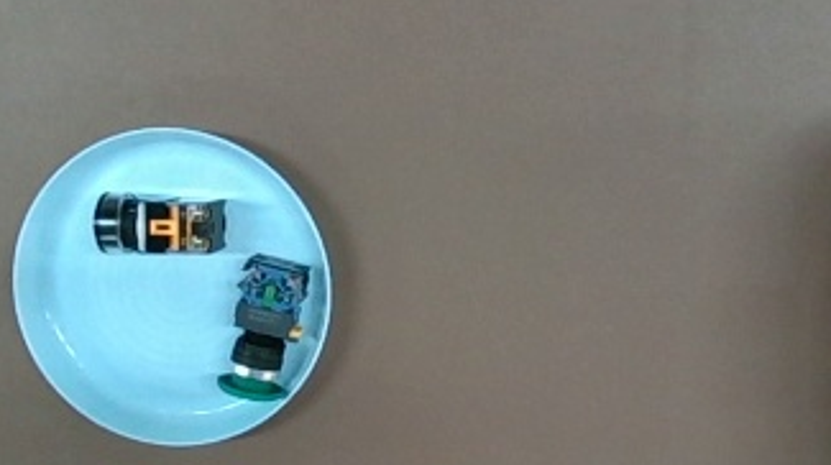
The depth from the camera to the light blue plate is 583 millimetres.
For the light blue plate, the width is 184 millimetres.
